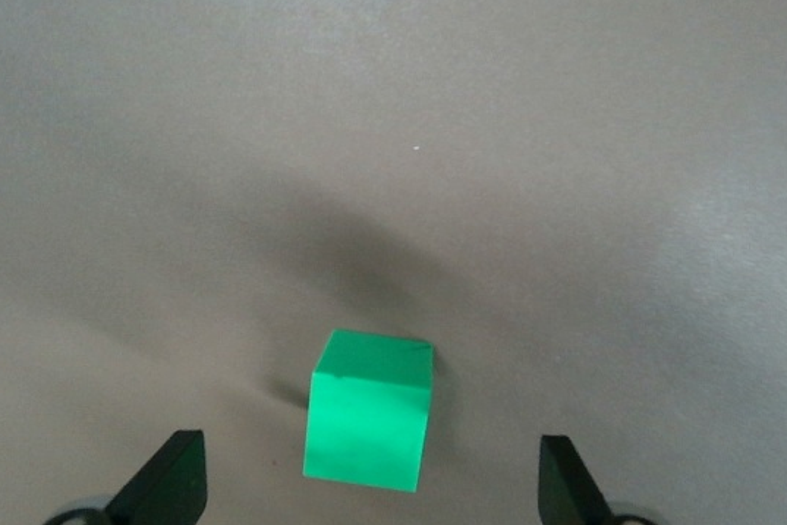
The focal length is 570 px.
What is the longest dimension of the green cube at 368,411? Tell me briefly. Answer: The estimate for the length of the green cube at 368,411 is 4.6 centimeters.
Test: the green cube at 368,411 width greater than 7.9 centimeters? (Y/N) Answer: N
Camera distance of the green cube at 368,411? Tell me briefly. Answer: In this image, the depth of the green cube at 368,411 is roughly 15.0 centimeters.
